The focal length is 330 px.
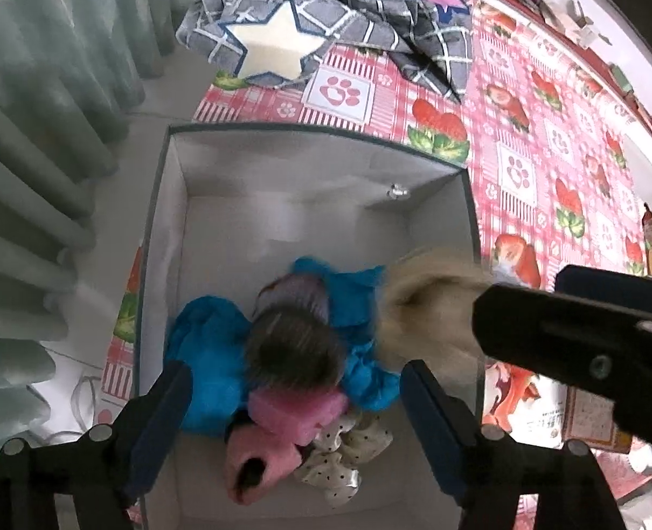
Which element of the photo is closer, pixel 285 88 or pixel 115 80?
pixel 285 88

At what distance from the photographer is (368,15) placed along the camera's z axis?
315mm

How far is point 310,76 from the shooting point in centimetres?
31.6

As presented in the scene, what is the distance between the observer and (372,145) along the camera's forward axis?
0.206 metres

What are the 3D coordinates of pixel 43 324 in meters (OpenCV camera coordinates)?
(-0.664, 0.135, 0.563)

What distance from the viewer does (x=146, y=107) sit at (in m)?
0.850

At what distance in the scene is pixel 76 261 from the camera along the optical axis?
2.347 feet

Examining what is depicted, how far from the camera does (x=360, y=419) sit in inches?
8.85

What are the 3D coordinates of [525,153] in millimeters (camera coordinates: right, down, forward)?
(280, -155, 382)

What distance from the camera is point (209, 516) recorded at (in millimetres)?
200

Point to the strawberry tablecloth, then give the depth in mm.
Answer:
(547, 138), 413 mm

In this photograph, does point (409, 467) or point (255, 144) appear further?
point (409, 467)

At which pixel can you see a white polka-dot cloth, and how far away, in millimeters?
[347, 456], 216 millimeters

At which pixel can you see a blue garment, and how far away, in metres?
(213,343), 0.193 metres

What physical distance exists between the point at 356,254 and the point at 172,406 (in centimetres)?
21.4

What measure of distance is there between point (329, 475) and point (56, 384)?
2.816 ft

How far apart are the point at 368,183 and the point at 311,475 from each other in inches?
8.81

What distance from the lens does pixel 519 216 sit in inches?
13.86

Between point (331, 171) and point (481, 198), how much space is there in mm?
199

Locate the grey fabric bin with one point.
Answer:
(175, 192)

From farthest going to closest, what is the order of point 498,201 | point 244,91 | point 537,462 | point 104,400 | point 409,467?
point 498,201
point 244,91
point 409,467
point 104,400
point 537,462
